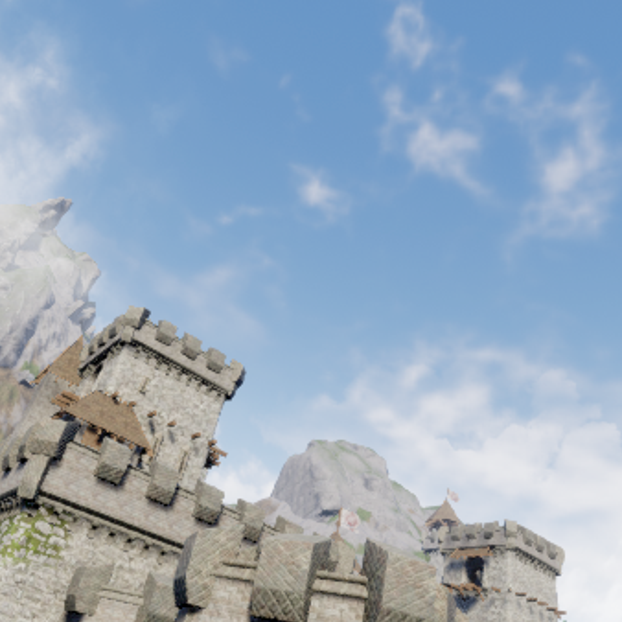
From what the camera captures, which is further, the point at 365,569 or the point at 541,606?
the point at 541,606

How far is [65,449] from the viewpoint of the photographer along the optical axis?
28.8m

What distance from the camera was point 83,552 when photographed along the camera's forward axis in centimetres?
2795

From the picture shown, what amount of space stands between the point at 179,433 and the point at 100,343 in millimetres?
11179

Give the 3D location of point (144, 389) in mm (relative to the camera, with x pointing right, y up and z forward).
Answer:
(-13346, -6598, 46298)

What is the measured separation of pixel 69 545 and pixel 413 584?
68.1 feet

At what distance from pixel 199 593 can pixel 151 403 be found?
109 feet

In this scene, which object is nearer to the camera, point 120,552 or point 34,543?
point 34,543

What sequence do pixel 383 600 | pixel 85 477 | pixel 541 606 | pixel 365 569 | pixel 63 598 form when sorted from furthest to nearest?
pixel 541 606, pixel 85 477, pixel 63 598, pixel 365 569, pixel 383 600

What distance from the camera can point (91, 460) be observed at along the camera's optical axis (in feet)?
96.6

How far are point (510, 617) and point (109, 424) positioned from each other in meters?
51.1

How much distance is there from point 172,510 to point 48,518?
6340 mm

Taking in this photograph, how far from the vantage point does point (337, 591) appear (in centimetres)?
1369

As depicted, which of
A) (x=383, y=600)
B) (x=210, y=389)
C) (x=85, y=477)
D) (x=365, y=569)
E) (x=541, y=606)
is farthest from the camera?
(x=541, y=606)

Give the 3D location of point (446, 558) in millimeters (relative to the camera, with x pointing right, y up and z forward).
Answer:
(17398, -32675, 75303)

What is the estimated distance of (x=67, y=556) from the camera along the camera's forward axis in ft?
90.0

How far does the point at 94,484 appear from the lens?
29.1 m

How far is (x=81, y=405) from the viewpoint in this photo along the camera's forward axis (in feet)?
134

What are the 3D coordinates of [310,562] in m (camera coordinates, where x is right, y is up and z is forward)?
(-0.05, -6.18, 13.95)

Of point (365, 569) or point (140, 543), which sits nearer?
point (365, 569)

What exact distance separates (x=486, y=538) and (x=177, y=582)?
65.3 meters

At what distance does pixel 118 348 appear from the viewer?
47.2 meters

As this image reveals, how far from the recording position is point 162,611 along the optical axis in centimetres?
2451
